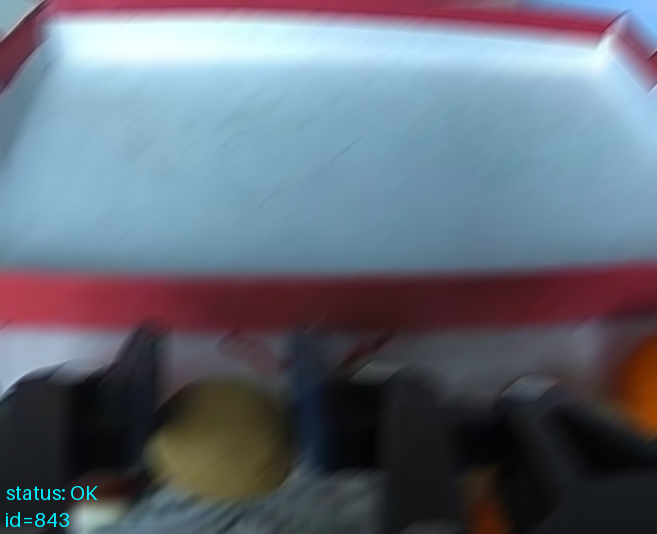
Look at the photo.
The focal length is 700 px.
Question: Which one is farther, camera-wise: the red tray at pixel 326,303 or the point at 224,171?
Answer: the point at 224,171

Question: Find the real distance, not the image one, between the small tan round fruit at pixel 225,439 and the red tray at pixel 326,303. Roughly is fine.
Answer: 8 cm

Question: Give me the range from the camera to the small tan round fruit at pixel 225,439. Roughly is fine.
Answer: 13 cm

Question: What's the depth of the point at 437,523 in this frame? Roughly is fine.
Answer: 7 cm

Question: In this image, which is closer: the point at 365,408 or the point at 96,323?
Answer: the point at 365,408

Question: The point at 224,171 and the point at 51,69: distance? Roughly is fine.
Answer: 12 cm

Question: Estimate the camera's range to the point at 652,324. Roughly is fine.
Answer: 23 cm

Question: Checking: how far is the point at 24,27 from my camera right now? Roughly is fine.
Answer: 29 cm

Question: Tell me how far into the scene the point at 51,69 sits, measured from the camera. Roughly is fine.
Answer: 32 cm

